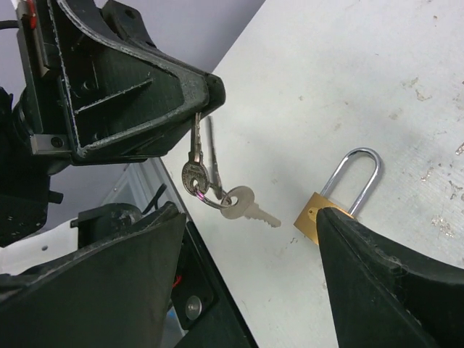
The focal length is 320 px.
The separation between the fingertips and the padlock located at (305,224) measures 209 mm.
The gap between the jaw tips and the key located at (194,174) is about 31 mm.
